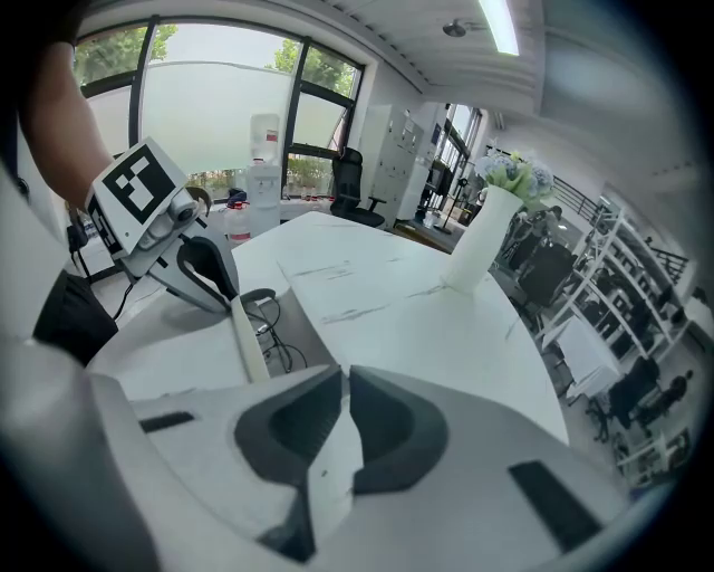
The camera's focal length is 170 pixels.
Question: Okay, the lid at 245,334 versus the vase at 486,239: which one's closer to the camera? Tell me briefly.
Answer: The lid is the nearer one.

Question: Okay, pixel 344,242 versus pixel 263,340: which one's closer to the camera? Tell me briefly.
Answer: Pixel 263,340 is the nearer one.

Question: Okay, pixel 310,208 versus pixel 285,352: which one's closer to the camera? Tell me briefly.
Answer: Pixel 285,352 is the nearer one.

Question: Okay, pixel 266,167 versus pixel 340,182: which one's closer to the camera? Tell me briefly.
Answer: Pixel 266,167 is the nearer one.

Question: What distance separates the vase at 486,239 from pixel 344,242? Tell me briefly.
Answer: That's roughly 0.327 metres.

